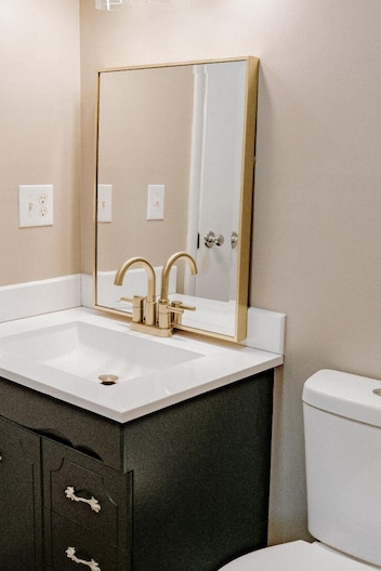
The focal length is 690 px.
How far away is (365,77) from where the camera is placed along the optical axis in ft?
5.12

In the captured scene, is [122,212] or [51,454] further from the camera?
[122,212]

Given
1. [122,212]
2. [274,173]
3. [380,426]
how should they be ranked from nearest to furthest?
[380,426] < [274,173] < [122,212]

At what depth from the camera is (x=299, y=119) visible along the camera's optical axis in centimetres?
169

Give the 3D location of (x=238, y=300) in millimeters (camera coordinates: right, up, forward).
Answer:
(127, -38, 1821)

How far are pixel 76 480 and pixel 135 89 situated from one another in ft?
3.58

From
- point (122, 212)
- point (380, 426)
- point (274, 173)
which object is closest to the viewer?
point (380, 426)

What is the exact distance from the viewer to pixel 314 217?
169 cm

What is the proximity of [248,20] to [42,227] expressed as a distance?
0.88m

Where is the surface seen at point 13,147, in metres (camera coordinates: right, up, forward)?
(-0.52, 0.41, 2.02)

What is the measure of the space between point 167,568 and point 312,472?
0.40 metres

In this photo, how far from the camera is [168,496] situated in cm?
157

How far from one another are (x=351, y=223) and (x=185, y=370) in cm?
53

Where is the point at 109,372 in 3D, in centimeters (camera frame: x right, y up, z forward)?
(-23, -25, 196)

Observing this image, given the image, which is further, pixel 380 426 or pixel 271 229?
pixel 271 229

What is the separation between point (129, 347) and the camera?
1.96m

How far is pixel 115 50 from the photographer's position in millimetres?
2049

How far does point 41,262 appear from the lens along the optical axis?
216 cm

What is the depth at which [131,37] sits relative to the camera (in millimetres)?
2000

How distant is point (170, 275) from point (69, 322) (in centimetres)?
37

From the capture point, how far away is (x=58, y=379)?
5.22 feet

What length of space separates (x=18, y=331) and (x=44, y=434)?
0.44 metres

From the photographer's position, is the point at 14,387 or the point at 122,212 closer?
the point at 14,387
